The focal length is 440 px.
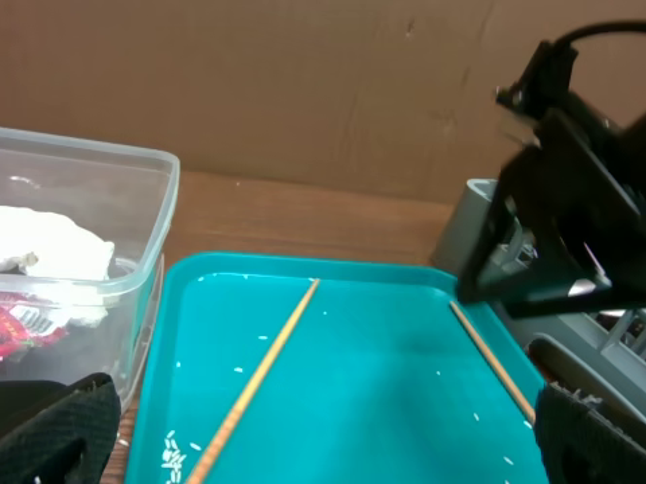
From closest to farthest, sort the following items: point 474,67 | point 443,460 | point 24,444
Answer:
point 24,444, point 443,460, point 474,67

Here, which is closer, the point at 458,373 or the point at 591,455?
the point at 591,455

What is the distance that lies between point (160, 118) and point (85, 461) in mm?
535

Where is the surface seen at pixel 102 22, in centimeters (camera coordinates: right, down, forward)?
(-24.8, -24.8, 49.3)

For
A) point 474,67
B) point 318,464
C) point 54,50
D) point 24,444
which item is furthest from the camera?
point 474,67

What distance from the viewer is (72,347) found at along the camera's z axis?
228 millimetres

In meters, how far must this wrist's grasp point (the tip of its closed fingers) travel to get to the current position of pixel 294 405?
0.214

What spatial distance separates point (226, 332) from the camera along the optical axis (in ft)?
1.109

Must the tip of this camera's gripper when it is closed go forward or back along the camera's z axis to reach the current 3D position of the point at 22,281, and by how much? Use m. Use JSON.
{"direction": "forward", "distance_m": 0.103}

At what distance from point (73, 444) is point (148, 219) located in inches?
12.48

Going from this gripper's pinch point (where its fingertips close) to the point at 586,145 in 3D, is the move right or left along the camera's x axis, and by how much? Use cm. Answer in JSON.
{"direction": "right", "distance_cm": 10.6}

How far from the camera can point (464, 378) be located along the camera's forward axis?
0.351 meters

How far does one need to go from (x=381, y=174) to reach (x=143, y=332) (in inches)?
17.02

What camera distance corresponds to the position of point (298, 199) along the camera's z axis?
1.908ft

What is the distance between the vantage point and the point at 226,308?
36.3 cm

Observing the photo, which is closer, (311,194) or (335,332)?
(335,332)

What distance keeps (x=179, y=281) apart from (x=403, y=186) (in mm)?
392

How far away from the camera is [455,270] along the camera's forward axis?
478mm

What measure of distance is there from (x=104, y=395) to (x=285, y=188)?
20.61 inches

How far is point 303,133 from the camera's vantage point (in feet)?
1.937

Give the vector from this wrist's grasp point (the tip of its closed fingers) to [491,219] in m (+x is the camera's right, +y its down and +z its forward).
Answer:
(0.085, -0.045, 0.124)

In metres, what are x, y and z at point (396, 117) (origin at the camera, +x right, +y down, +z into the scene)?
(0.101, -0.171, 0.600)

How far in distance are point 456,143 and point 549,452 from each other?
1.954 feet

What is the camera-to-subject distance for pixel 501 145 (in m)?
0.648

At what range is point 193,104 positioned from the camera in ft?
1.808

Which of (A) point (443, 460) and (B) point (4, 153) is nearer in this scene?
(A) point (443, 460)

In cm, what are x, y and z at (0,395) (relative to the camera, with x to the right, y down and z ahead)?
(-16.4, 7.8, 22.2)
